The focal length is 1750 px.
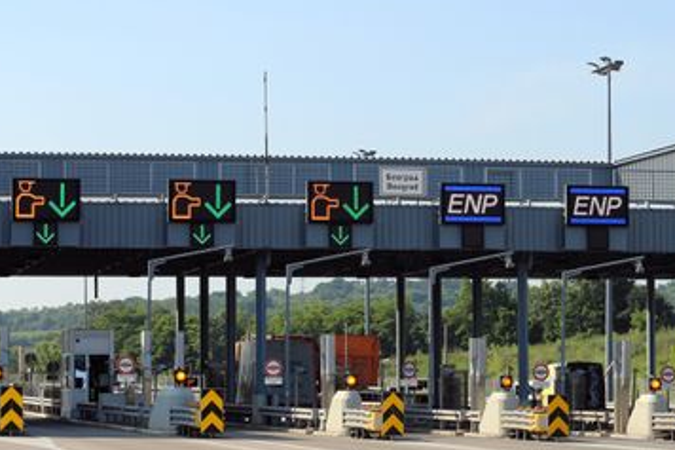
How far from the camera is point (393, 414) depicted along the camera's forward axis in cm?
4712

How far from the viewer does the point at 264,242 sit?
5525 cm

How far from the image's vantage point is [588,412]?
5424 centimetres

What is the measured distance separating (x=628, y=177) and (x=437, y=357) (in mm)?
10009

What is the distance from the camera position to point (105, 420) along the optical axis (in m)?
60.0

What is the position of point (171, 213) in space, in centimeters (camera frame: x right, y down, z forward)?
(-497, -34, 5285)

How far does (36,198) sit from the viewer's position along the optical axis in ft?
172

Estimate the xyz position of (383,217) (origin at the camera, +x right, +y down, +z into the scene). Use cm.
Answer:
(148, -24, 5575)

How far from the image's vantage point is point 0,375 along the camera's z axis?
51389mm

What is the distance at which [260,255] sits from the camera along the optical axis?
57.4 m

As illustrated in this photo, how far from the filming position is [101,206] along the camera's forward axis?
54217mm

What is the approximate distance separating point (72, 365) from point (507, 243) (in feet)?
66.2

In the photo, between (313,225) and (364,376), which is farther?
(364,376)

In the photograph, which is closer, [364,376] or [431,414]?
[431,414]

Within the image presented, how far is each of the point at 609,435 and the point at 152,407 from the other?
1363 centimetres

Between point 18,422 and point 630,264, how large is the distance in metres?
25.0

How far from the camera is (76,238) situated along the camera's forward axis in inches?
2120

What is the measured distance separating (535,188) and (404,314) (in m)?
7.91

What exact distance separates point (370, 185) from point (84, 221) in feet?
28.9

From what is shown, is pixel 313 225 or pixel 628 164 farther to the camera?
pixel 628 164

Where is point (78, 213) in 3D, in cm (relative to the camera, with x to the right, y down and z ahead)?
(-772, -33, 5273)
